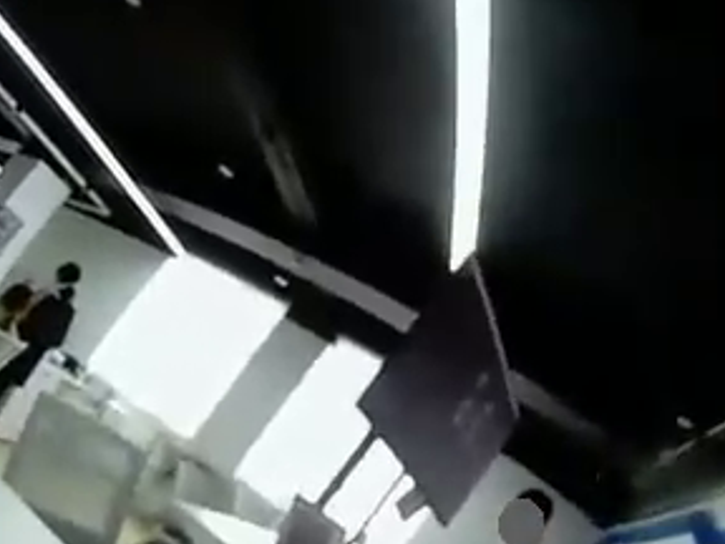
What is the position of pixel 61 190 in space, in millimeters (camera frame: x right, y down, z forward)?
(-3464, -1224, 5692)

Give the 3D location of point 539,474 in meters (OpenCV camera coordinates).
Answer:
(1.707, 1.740, 4.516)

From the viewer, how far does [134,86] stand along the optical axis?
12.212 feet

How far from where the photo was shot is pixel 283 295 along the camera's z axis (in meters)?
5.473

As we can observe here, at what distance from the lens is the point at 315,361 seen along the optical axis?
5172 millimetres

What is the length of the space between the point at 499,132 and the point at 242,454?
369.6 centimetres

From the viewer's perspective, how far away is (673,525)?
109.62 inches

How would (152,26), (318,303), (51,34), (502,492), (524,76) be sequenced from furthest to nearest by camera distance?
1. (318,303)
2. (502,492)
3. (51,34)
4. (152,26)
5. (524,76)

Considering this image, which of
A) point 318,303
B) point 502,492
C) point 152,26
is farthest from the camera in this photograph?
point 318,303

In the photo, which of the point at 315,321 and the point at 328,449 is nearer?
the point at 328,449

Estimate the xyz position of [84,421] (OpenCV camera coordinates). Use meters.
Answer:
(-0.787, 0.393, 1.319)

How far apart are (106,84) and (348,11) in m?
2.372

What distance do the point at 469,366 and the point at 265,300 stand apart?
463.2cm

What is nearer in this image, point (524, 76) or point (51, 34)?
point (524, 76)

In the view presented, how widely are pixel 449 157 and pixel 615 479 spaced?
2.876m

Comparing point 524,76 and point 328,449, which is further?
point 328,449

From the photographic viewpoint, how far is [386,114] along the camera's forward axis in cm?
295.6

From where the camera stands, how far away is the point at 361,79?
2.815 meters

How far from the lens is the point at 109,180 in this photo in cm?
549.1

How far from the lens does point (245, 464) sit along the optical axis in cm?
461.8

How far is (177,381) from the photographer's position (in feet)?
16.516

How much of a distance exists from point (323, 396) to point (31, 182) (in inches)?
163.20

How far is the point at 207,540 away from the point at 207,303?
12.312 feet
